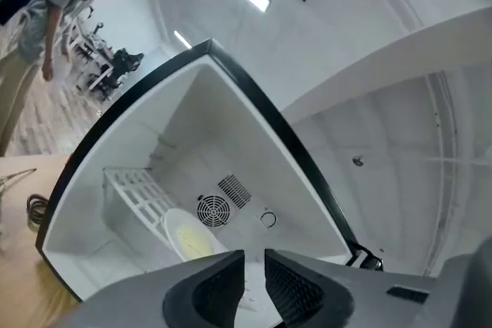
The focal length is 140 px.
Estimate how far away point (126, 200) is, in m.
0.150
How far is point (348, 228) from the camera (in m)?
0.195
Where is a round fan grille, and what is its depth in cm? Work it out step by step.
Location: (212, 211)
Endpoints: (197, 211), (230, 211)
Size in pixels = 230 - 197 = 33 px
Real size ~ 8.4 cm
Distance from the camera = focal length * real size / size in pixels = 140 * 8.4 / 33 = 35.6 cm
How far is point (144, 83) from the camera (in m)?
0.112
